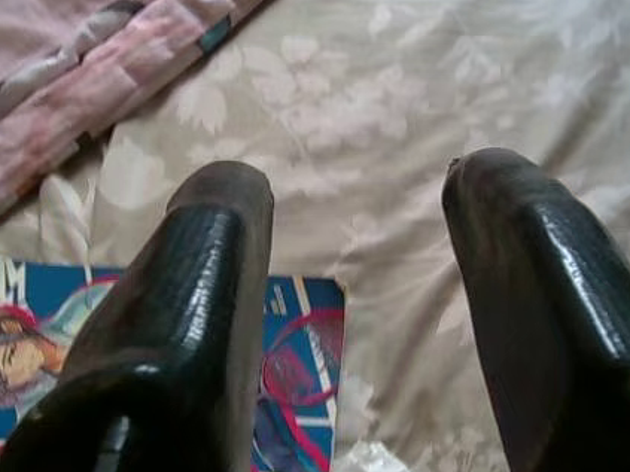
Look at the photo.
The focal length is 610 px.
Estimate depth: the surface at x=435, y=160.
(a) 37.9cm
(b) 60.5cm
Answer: (a)
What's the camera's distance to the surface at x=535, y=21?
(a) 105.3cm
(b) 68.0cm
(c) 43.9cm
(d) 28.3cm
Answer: (c)
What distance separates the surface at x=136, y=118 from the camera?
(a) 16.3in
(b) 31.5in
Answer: (a)
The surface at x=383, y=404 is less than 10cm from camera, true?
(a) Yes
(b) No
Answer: (b)
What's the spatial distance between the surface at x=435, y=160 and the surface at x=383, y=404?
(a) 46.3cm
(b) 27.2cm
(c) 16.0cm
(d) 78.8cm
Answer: (c)
